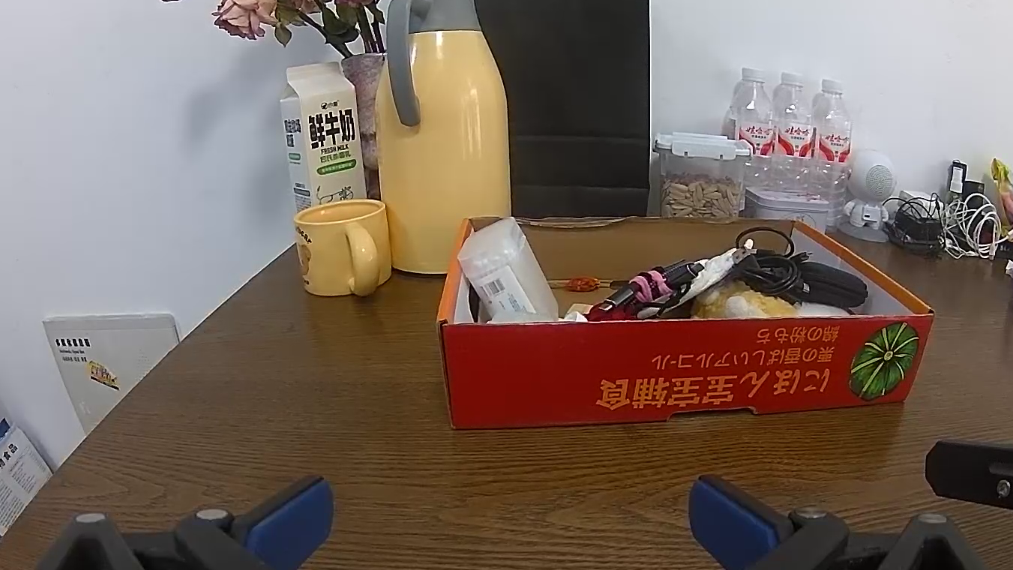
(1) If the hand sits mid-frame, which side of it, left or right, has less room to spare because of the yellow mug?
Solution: left
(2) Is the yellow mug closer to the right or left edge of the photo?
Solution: left
